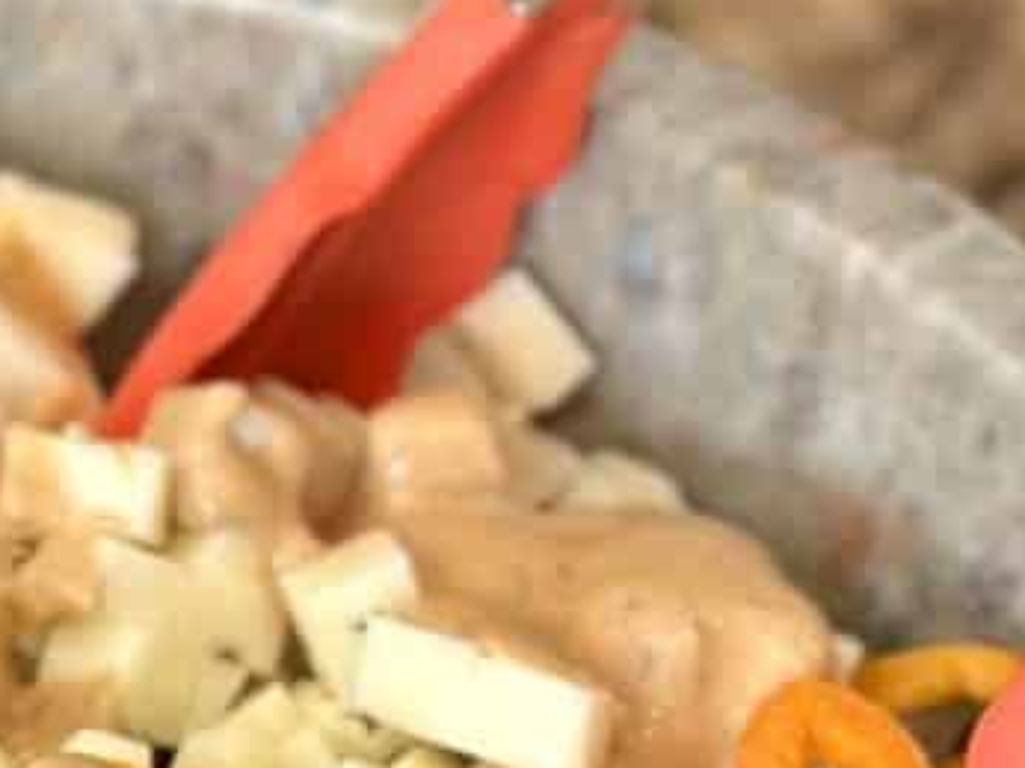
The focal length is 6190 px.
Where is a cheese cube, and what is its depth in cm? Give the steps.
Position in the image: (484, 704)
Edge pixels: (356, 653), (605, 751)
Span in the image = sqrt((605 - 356)^2 + (751 - 653)^2) = 268 px
True span: about 2.6 cm
Depth = focal length * true span / span in the image = 6190 * 2.6 / 268 = 60.1 cm
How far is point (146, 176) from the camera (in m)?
0.697
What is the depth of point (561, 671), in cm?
62.4
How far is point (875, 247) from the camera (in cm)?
64.9
